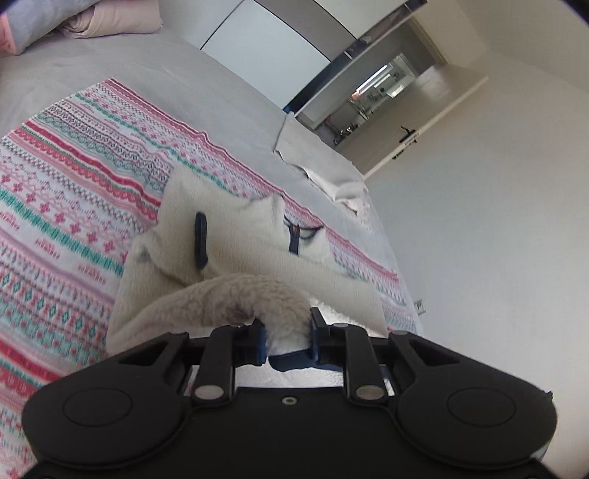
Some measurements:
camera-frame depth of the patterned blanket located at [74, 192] 287 millimetres.
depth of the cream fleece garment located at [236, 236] 464 millimetres.
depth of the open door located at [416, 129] 1991 millimetres.
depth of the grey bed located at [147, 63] 648 millimetres.
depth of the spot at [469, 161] 1607 millimetres.
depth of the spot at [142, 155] 427 millimetres.
